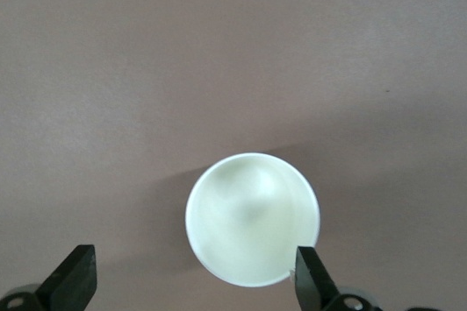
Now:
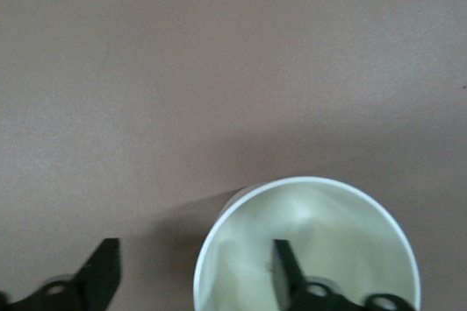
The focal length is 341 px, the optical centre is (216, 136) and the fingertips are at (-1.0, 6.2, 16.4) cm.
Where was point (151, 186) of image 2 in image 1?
[159, 159]
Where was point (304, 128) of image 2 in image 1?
[268, 119]
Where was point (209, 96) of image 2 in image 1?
[201, 96]
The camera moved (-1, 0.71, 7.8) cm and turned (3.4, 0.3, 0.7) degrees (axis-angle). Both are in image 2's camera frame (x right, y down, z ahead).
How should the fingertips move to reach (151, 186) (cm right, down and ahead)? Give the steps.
In image 1: (159, 159)
Lens distortion: small
With the camera's turn undone = (159, 159) rotated by (-3.4, -0.3, -0.7) degrees = (157, 180)
Shift in x = 157 - 151 = 6 px, too small to triangulate
Depth: about 19.3 cm
Right of the camera = (x - centre x) * depth / focal length = (151 - 216) * 19.3 / 341 = -3.7 cm
Down from the camera = (y - centre y) * depth / focal length = (186 - 136) * 19.3 / 341 = 2.8 cm
Offset = (right, down, depth) - fingertips = (-3.7, 2.8, 19.3) - (-1.0, 6.2, 16.4) = (-2.7, -3.4, 2.9) cm
Would closing now pinch that exact spot? no
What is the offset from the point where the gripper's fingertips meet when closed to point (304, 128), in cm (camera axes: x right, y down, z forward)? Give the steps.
In image 1: (268, 119)
Lens distortion: small
With the camera's turn undone = (268, 119) rotated by (-3.4, -0.3, -0.7) degrees = (266, 139)
Shift in x = 266 - 304 = -38 px
Pixels from centre = 266 - 216 = 50 px
Depth = (focal length * move right - pixels from centre * move ahead) / shift = (341 * (-1) - 50 * 7.8) / (-38) = (-341 - 390) / (-38) = -731 / (-38) = 19.2 cm
Right of the camera = (x - centre x) * depth / focal length = (304 - 216) * 19.2 / 341 = 5.0 cm
Down from the camera = (y - centre y) * depth / focal length = (128 - 136) * 19.2 / 341 = -0.5 cm
Offset = (right, down, depth) - fingertips = (5.0, -0.5, 19.2) - (-1.0, 6.2, 16.4) = (6.0, -6.7, 2.8) cm
Would closing now pinch that exact spot? no
